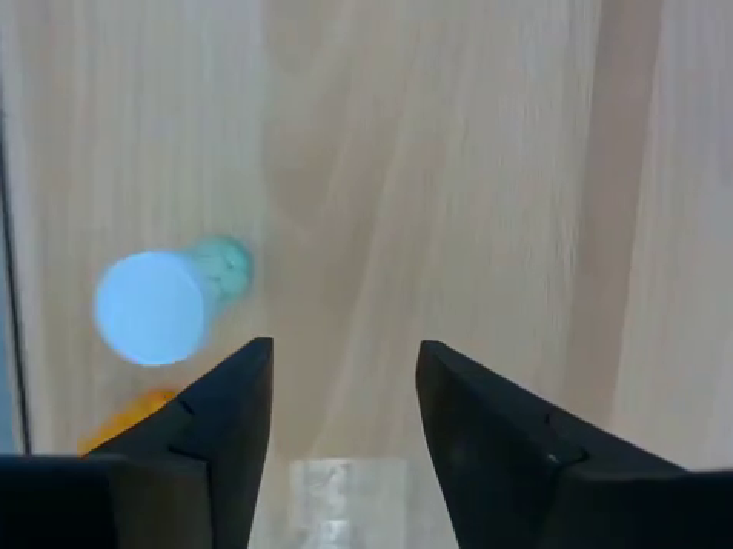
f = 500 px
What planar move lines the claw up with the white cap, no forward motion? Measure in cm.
Correction is 4.5 centimeters to the left and 0.9 centimeters up.
